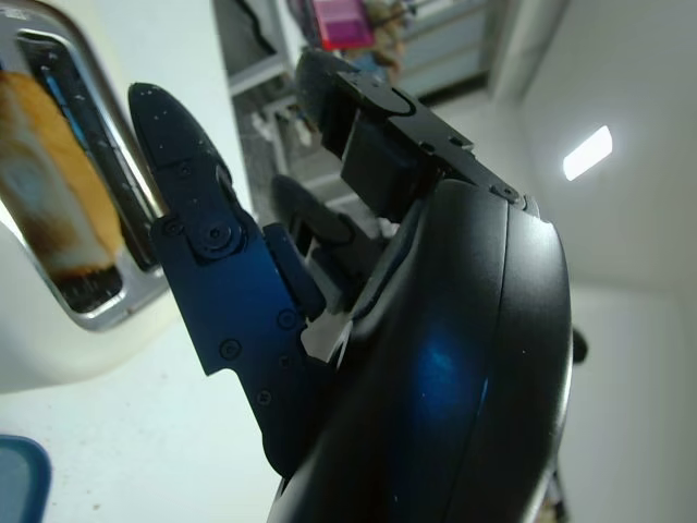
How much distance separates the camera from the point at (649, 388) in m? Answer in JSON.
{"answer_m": 2.68}
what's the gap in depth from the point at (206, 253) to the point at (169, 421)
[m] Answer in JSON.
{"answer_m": 0.28}
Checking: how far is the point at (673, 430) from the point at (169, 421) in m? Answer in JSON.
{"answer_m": 3.85}
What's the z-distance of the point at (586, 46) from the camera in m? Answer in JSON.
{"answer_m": 2.99}
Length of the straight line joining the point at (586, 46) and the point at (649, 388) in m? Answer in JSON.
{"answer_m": 3.09}
